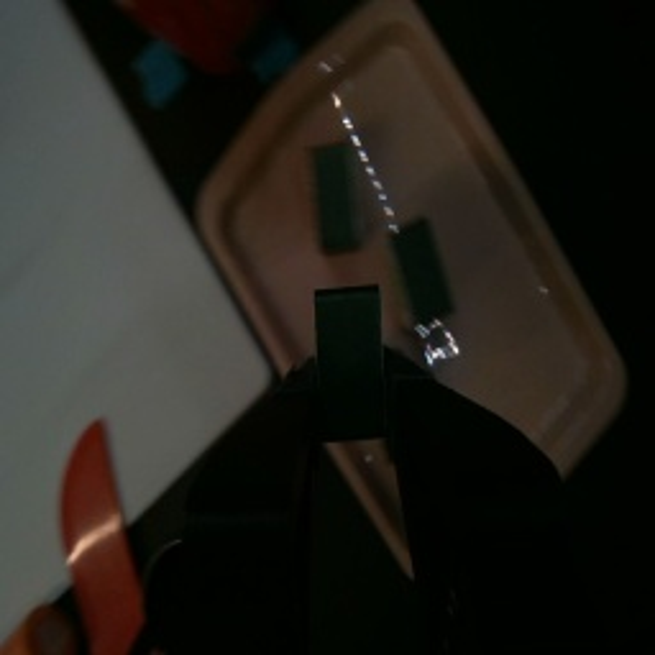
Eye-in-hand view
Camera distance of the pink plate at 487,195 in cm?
Depth: 23.1 cm.
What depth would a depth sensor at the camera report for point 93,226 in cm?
Looks like 23.4 cm.
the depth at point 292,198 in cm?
23.4 cm from the camera.
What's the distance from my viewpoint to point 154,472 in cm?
About 23.5 cm.
